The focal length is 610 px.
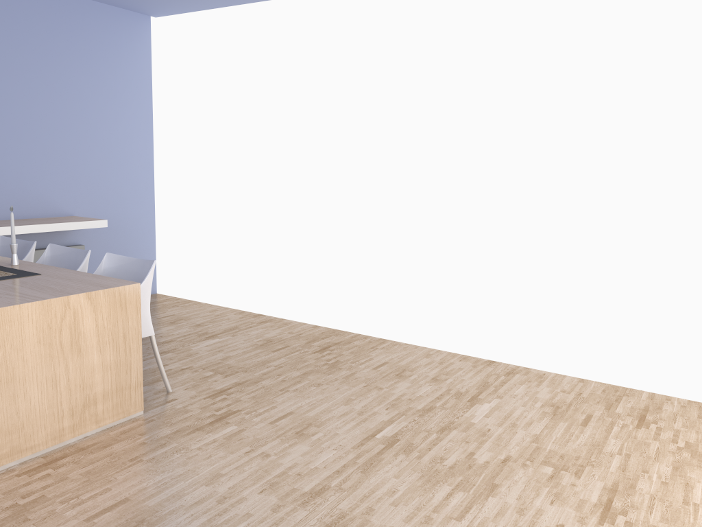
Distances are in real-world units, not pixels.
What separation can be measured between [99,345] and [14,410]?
472 mm

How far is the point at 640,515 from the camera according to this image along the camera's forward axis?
244 cm

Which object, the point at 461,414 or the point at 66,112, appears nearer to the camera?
the point at 461,414

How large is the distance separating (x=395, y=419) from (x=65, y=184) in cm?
367

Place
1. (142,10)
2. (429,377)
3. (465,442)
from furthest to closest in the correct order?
(142,10) > (429,377) > (465,442)

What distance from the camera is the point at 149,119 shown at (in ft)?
19.4

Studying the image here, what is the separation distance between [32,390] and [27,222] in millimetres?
2434

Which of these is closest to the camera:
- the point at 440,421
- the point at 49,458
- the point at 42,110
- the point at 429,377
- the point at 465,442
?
the point at 49,458

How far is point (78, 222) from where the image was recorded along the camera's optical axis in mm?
4888

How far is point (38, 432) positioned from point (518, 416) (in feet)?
7.99

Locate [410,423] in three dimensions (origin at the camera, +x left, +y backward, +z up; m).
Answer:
(-0.32, -3.25, -0.86)

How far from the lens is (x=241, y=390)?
12.0 ft

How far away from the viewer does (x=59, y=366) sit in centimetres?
283

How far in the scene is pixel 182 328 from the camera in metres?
4.96

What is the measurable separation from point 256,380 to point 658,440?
2.30 meters

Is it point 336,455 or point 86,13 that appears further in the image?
point 86,13

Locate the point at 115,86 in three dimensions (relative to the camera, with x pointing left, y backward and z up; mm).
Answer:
(2153, -5557, 1620)

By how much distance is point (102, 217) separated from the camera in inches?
220

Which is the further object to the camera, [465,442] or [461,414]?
[461,414]

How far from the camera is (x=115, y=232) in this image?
573 cm

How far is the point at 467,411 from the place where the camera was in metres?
3.44

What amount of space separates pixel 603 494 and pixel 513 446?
0.51 m

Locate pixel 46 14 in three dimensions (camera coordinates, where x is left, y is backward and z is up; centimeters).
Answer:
(248, -495, 202)
